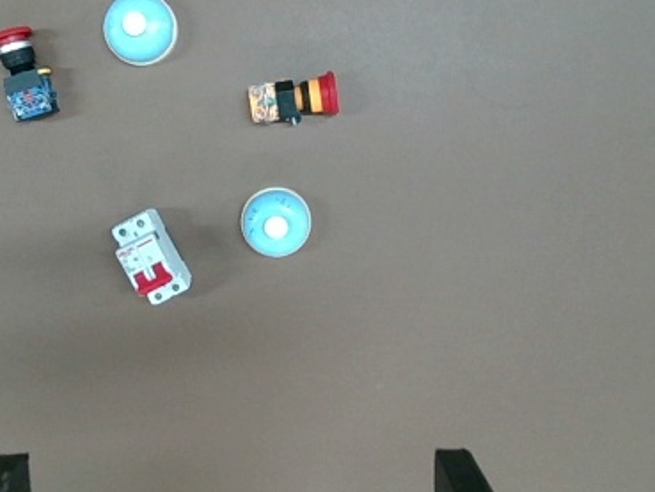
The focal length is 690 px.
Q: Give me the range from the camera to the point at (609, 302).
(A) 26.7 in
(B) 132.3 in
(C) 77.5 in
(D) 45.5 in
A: (A) 26.7 in
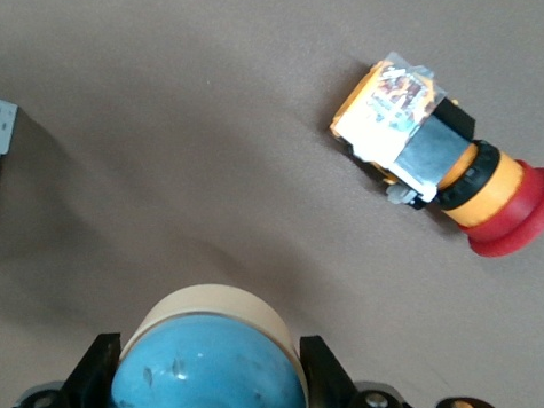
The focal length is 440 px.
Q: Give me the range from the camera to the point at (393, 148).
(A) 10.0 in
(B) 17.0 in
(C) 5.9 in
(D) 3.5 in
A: (C) 5.9 in
